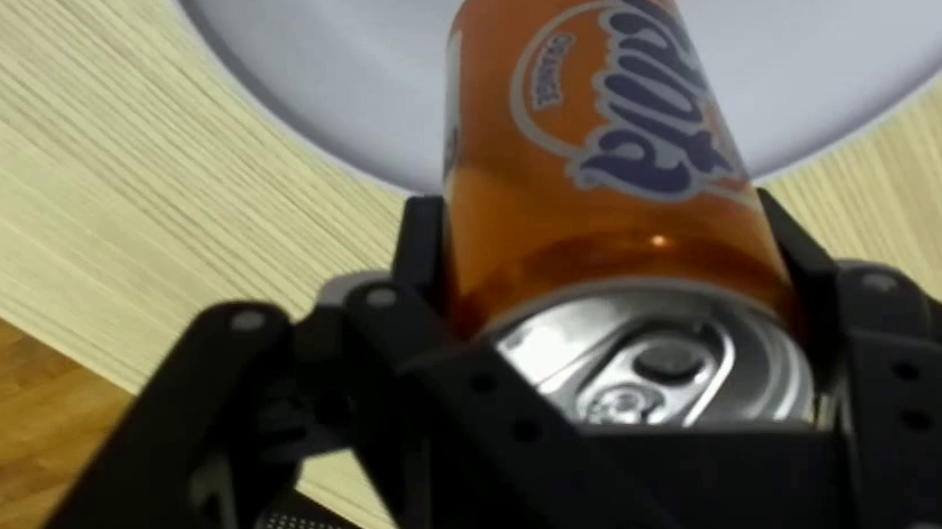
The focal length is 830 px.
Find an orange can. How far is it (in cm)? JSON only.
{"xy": [599, 189], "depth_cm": 13.0}
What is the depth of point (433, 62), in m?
0.27
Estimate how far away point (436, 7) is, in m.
0.26
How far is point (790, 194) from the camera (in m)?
0.32
